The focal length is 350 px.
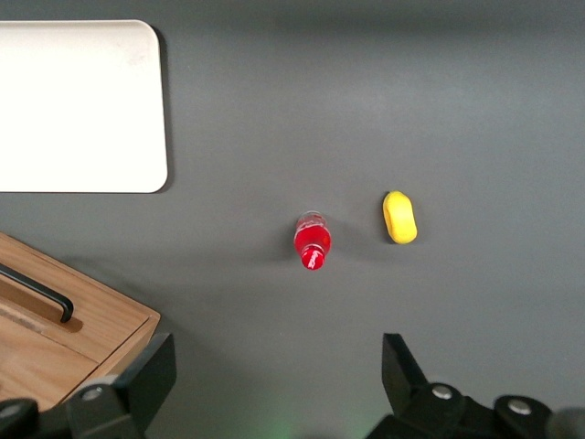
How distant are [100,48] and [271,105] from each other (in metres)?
0.289

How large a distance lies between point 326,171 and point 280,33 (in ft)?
0.749

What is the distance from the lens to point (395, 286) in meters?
0.623

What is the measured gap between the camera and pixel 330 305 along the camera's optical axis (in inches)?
24.87

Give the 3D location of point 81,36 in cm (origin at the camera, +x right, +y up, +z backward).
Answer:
(-34.2, 29.3, -55.5)

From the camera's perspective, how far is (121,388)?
0.105m

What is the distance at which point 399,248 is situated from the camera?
0.610 metres

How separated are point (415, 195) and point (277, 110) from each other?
269mm

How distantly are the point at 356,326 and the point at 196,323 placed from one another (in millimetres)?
290

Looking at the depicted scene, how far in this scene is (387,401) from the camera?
0.666m

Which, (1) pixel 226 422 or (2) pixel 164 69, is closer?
(2) pixel 164 69

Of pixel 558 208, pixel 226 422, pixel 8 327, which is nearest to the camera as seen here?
pixel 8 327

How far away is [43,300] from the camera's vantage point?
53.2cm

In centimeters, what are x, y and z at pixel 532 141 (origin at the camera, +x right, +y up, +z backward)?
(38.6, 12.9, -57.1)

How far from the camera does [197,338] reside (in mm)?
649

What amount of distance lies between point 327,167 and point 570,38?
0.423 m

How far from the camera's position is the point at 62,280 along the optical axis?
59.1 cm

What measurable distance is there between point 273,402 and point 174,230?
0.379 metres

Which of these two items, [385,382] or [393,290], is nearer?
[385,382]

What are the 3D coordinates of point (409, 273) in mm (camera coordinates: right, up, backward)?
(197, -93, -617)

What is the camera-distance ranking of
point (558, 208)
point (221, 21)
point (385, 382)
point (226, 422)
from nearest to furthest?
point (385, 382), point (221, 21), point (558, 208), point (226, 422)

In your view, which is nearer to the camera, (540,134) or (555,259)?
(540,134)

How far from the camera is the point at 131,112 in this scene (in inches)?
22.65
